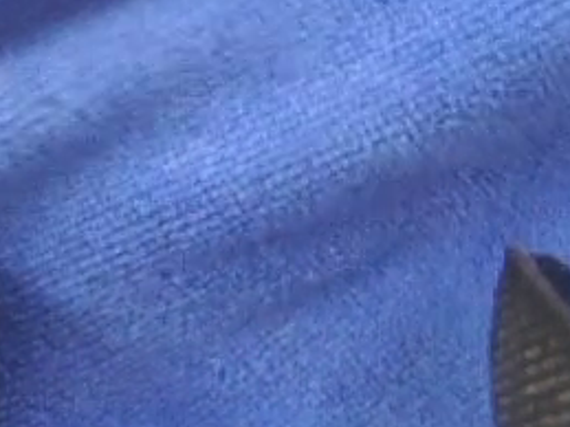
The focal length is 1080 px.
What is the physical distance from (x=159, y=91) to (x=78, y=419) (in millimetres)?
40

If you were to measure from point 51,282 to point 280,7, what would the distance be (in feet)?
0.125

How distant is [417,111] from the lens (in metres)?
0.113

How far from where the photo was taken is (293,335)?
12.7cm

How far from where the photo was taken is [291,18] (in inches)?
4.38

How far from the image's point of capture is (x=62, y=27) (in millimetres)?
109

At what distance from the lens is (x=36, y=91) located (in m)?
0.107

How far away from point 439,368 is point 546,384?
26 millimetres

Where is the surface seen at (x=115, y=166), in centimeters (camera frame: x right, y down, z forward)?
(-1.8, -0.5, 11.2)

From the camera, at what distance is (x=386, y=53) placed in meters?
0.112

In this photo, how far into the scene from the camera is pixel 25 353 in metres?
0.121

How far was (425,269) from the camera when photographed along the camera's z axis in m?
0.128

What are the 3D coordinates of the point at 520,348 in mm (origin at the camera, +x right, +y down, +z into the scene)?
(23, 13, 113)

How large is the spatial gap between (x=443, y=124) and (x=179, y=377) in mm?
41

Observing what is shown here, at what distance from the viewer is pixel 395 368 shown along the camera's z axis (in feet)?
0.429

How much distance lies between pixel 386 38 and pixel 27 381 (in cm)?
5.5

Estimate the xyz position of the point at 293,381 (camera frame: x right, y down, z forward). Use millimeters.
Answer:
(1, 19, 129)
